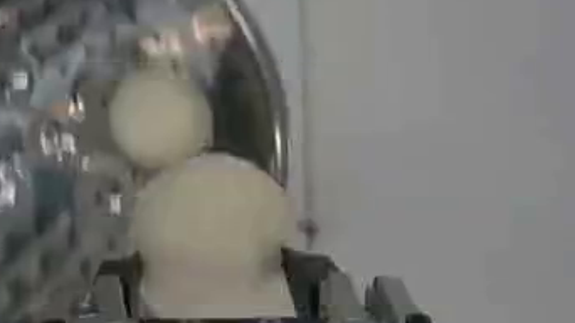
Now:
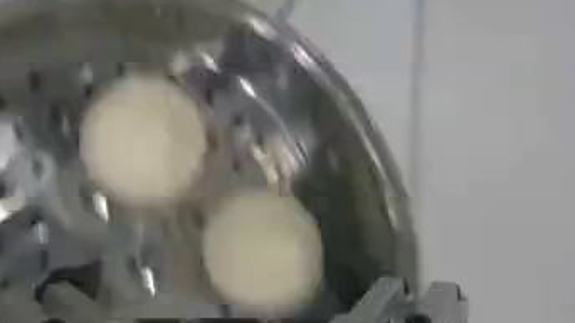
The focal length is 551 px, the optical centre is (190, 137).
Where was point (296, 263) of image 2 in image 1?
[188, 120]
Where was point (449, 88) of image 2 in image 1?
[331, 7]
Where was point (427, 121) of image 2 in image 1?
[317, 40]
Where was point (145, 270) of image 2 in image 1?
[62, 144]
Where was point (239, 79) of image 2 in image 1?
out of view
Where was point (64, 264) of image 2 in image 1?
out of view
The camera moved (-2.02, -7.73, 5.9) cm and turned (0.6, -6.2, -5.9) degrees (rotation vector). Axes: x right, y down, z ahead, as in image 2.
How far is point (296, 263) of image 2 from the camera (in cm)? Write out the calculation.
In image 1: (188, 120)
Lens distortion: small
Without the rotation = (188, 120) rotated by (-0.6, 6.2, 5.9) degrees = (249, 129)
Disparity in y = 129 − 263 = -134 px
Pixels from centre = 129 − 137 = -8 px
Depth = (focal length × move down − pixels from centre × move ahead) / disparity = (551 × (-7.73) − (-8) × 5.9) / (-134) = (-4259.23 − (-47.2)) / (-134) = -4212.03 / (-134) = 31.4 cm
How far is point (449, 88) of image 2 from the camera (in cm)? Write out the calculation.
In image 1: (331, 7)
Lens distortion: small
Without the rotation = (331, 7) rotated by (-0.6, 6.2, 5.9) degrees = (409, 27)
Disparity in y = 27 − 88 = -61 px
Pixels from centre = 27 − 137 = -110 px
Depth = (focal length × move down − pixels from centre × move ahead) / disparity = (551 × (-7.73) − (-110) × 5.9) / (-61) = (-4259.23 − (-649)) / (-61) = -3610.23 / (-61) = 59.2 cm
